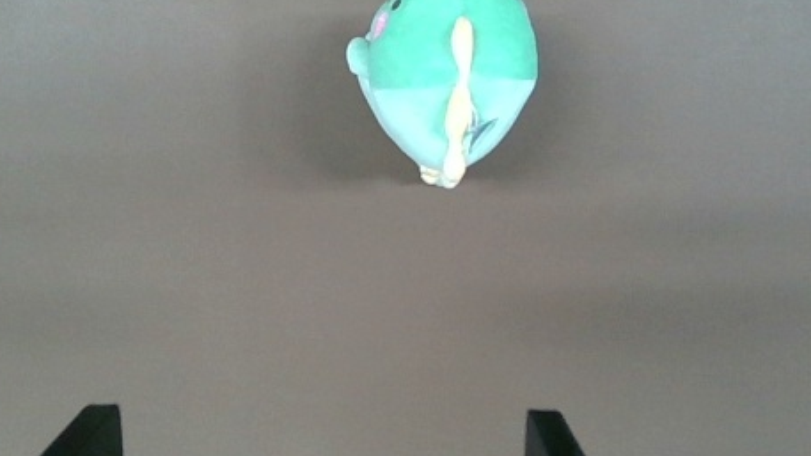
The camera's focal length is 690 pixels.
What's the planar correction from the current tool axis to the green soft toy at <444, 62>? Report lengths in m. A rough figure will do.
right 0.05 m, then up 0.10 m
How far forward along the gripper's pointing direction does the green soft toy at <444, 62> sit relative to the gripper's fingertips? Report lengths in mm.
233 mm
